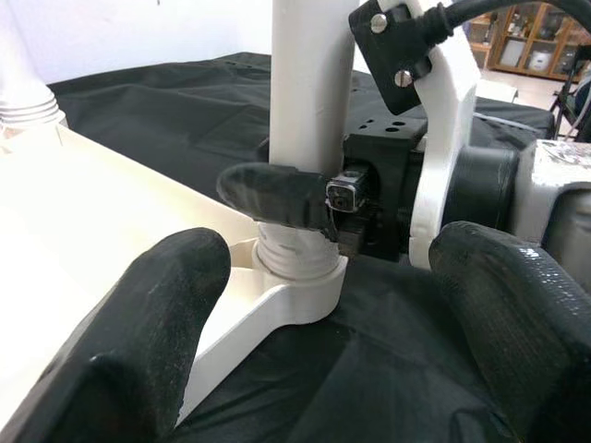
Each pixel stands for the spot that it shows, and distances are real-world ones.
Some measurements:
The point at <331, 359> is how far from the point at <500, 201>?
4.2 inches
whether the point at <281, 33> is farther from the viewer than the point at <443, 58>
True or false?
true
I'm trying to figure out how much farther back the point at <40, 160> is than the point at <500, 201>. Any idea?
6.2 inches
